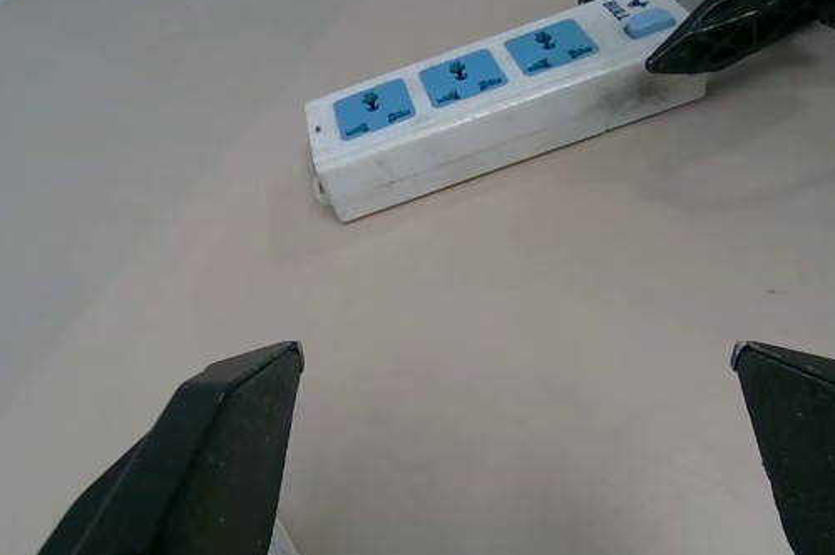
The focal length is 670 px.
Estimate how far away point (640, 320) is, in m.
0.242
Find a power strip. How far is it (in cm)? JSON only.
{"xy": [537, 87], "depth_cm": 28.0}
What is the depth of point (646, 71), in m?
0.284
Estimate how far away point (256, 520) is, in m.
0.082
